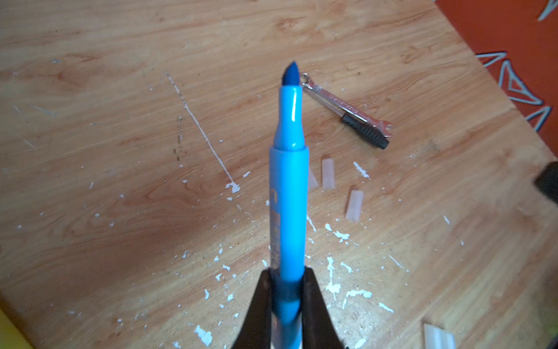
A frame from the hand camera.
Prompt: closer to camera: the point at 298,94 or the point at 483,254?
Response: point at 298,94

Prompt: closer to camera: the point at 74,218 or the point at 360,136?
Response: point at 74,218

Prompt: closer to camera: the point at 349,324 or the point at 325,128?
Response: point at 349,324

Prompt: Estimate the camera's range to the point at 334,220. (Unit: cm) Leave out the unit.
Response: 24.9

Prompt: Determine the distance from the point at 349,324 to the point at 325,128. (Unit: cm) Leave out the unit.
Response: 22.8

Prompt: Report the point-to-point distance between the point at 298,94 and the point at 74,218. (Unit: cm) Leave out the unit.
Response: 26.7

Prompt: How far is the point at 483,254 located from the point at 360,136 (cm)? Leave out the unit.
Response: 22.8

